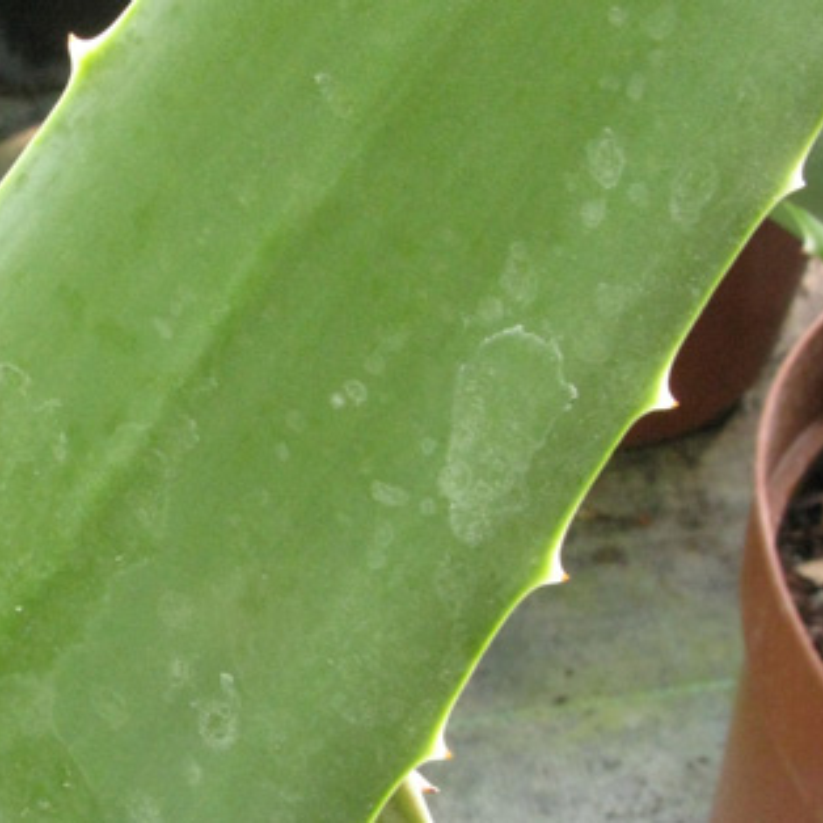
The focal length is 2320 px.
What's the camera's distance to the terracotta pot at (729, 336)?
27.1 inches
